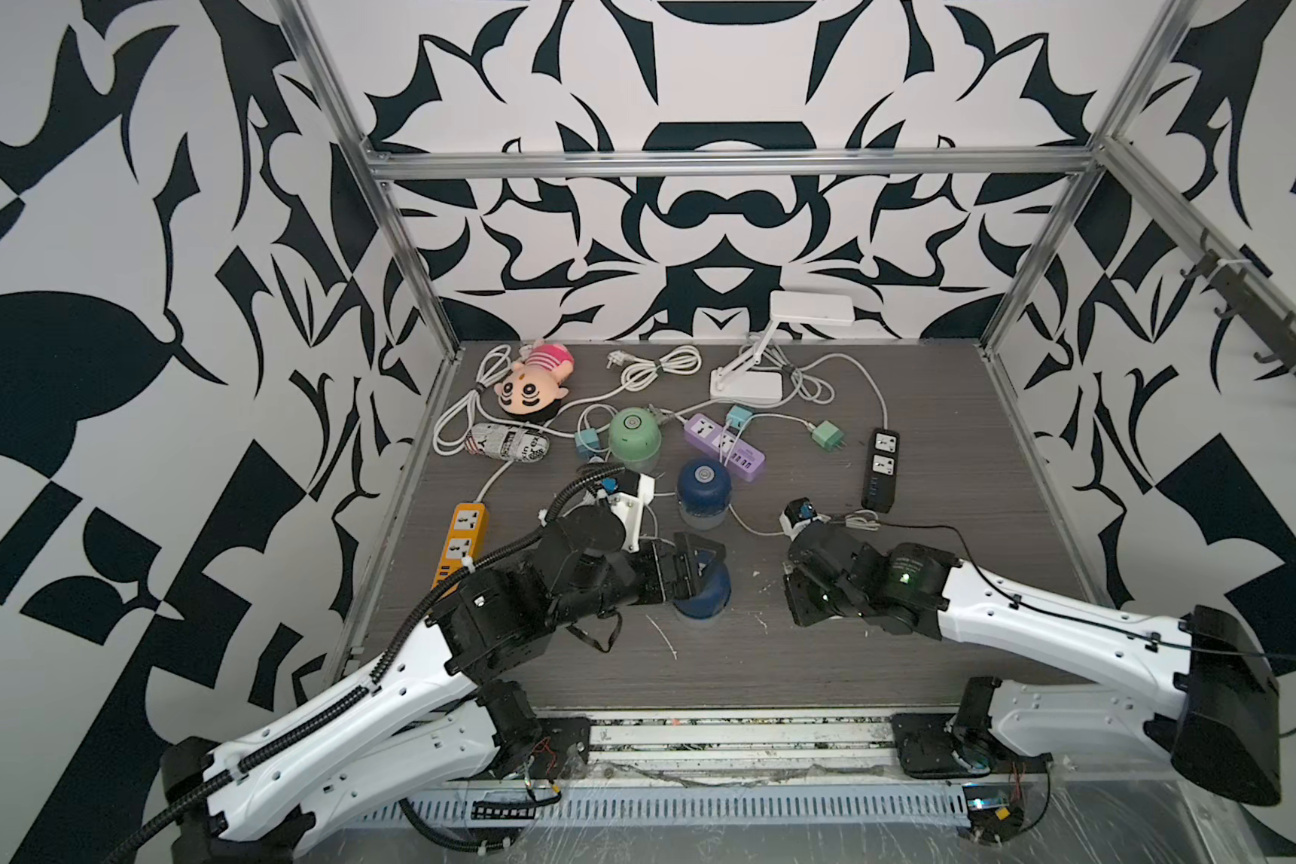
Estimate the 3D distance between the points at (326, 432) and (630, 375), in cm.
51.5
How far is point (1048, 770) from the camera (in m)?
0.730
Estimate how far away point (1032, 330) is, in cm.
113.6
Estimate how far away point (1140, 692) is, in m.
0.443
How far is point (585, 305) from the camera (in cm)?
117.9
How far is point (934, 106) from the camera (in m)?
0.881
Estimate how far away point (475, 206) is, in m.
1.012
